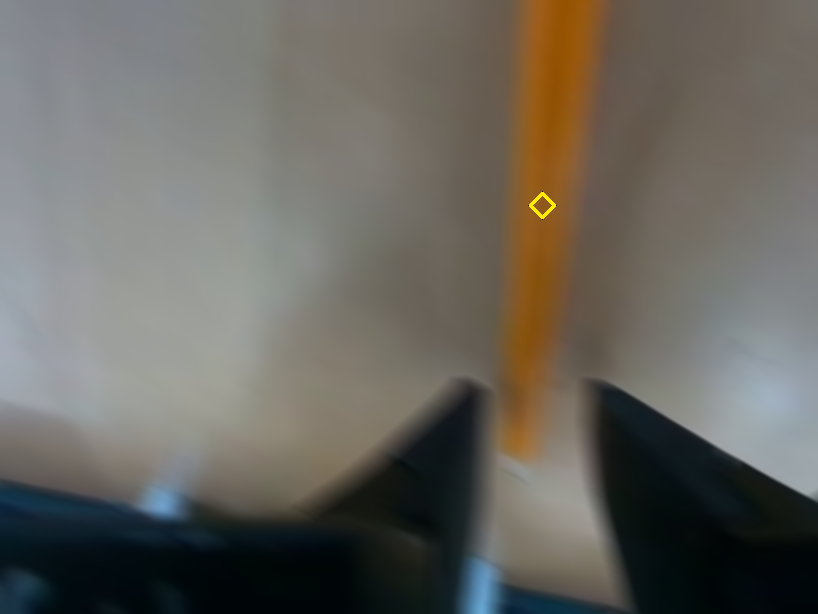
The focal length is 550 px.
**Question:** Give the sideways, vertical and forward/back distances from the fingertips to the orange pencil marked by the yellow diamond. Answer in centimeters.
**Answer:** Right: 0.0 cm, up: 4.3 cm, back: 1.8 cm.

